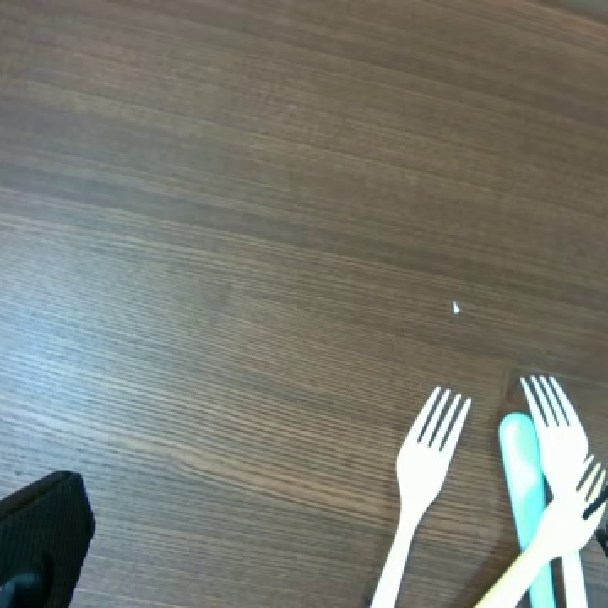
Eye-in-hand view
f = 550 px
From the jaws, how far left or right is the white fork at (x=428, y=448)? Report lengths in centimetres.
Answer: 4.0 right
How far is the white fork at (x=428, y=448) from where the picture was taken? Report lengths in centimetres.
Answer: 28.9
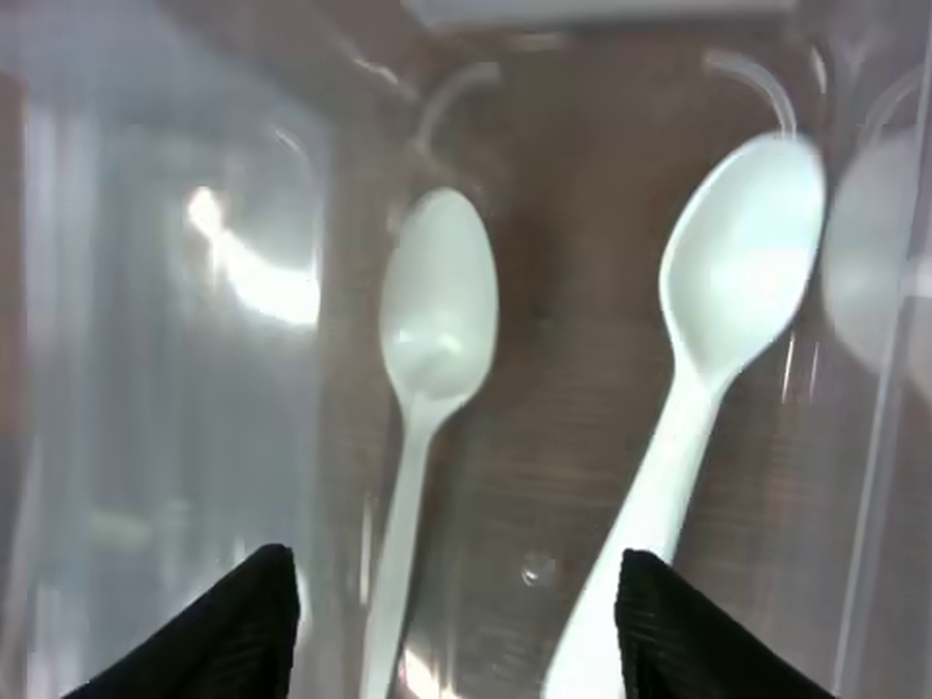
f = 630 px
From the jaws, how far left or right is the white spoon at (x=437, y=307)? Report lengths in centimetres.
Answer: 0.6 left
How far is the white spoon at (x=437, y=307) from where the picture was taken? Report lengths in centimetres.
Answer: 19.1
